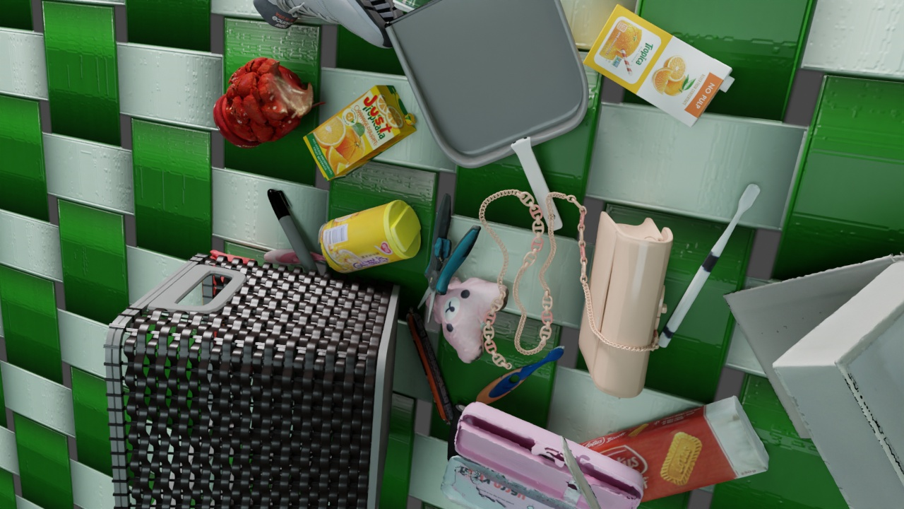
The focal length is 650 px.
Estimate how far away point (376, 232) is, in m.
0.72
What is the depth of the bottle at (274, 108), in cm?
75.6
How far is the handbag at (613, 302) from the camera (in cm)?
62.8
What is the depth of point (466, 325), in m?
0.71
